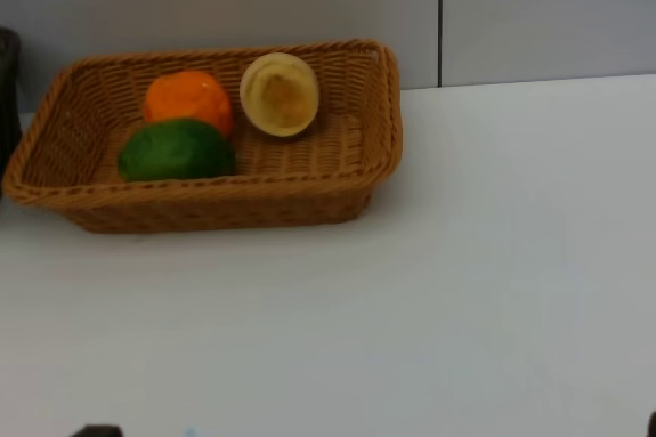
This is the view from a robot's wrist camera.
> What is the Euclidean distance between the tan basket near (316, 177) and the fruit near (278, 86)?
12.1 cm
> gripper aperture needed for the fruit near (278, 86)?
6.4 cm
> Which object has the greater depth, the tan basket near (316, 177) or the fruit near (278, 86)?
the fruit
